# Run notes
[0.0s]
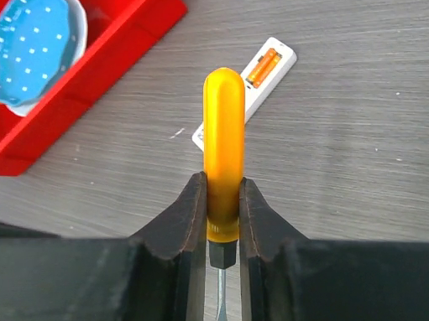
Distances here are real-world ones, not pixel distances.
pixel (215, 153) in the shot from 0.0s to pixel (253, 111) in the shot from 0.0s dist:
10 in
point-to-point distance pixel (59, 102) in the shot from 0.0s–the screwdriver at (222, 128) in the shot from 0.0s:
16 in
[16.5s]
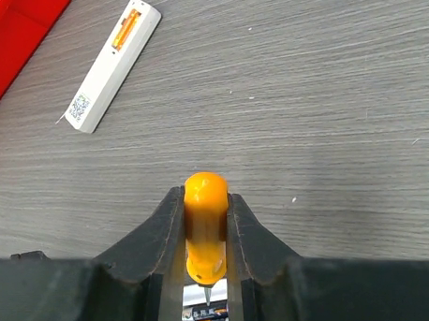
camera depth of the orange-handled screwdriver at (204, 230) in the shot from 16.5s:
5 in
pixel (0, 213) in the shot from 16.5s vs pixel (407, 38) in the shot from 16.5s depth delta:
9 in
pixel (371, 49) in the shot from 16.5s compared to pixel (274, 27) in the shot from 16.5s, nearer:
pixel (371, 49) in the shot from 16.5s
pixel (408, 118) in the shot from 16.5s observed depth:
9 in
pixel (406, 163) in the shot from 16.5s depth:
9 in
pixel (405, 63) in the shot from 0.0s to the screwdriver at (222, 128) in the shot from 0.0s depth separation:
7 in
